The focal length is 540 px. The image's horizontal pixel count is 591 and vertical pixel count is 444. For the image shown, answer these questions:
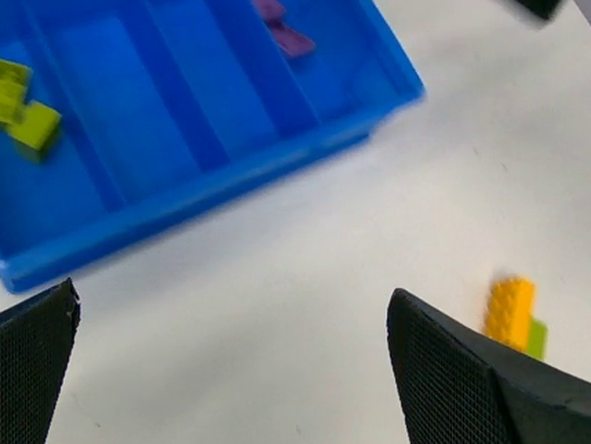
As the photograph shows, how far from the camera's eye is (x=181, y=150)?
0.429m

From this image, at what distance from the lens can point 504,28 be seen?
25.43 inches

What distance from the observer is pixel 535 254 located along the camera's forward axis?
21.81 inches

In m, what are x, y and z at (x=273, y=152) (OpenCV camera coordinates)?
(-0.016, -0.047, 0.371)

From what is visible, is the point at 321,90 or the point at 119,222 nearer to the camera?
the point at 119,222

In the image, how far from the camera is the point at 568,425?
0.217 feet

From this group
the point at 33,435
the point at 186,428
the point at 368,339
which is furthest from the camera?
the point at 368,339

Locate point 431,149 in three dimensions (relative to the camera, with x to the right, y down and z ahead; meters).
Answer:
(0.132, -0.071, 0.542)

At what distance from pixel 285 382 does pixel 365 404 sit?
0.070 m

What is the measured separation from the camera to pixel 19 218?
36.5 cm

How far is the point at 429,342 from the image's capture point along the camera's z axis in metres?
0.115

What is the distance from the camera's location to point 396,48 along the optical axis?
0.447 m

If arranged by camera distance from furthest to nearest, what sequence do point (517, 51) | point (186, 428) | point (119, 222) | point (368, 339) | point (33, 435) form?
point (517, 51) → point (368, 339) → point (186, 428) → point (119, 222) → point (33, 435)

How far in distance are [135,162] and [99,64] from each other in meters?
0.088

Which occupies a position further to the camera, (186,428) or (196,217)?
(196,217)

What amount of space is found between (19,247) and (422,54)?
0.436 meters

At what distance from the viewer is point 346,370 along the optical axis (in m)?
0.434

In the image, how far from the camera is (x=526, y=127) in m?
0.607

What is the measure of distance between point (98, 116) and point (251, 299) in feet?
0.612

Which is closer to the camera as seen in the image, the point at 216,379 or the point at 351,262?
the point at 216,379

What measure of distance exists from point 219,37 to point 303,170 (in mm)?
140

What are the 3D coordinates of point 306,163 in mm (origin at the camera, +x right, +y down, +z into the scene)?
(9, -50, 468)

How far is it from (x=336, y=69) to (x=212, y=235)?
0.200 m
